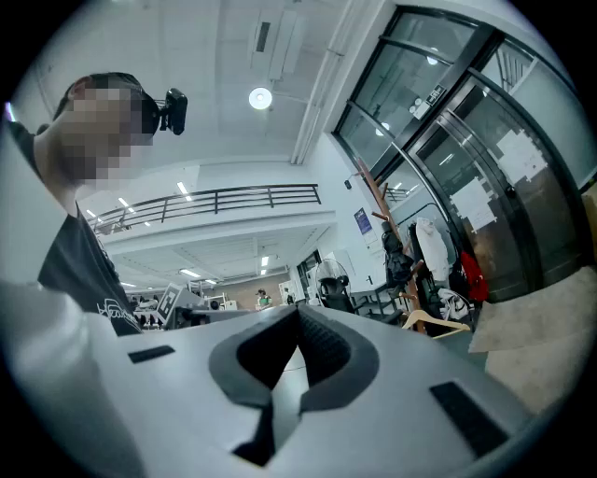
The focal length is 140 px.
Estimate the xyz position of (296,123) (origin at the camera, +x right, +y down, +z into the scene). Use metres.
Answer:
(-0.079, -3.304, 3.438)

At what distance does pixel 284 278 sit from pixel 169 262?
410.3cm

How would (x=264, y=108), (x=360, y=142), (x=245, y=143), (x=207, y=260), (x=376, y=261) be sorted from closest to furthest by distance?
(x=376, y=261) → (x=360, y=142) → (x=264, y=108) → (x=245, y=143) → (x=207, y=260)

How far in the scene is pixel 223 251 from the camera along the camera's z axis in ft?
11.78

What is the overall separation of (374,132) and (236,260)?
4964mm

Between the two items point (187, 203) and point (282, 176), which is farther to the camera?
point (282, 176)

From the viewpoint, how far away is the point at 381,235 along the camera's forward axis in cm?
212.4

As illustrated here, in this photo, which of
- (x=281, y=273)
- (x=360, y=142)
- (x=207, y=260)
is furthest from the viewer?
(x=281, y=273)

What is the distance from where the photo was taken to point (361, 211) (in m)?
2.46

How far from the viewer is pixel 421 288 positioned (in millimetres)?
1822

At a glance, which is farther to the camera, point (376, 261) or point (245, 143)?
point (245, 143)

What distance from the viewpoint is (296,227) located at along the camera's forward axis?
2.92 metres

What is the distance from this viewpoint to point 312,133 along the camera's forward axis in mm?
3145

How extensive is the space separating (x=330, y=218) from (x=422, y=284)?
7.400 feet

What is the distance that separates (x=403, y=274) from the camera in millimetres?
494

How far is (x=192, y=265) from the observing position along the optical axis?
11.394 ft

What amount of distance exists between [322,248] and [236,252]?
8.124 ft

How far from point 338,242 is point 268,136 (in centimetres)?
364.4

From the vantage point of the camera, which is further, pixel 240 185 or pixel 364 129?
pixel 240 185

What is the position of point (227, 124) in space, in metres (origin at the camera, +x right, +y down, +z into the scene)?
(-1.925, -3.039, 2.948)

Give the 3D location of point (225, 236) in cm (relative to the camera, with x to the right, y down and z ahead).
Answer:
(-137.0, -2.0, 245.5)

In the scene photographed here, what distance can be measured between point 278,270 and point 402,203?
491.5 cm

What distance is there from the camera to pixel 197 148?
118.78 inches
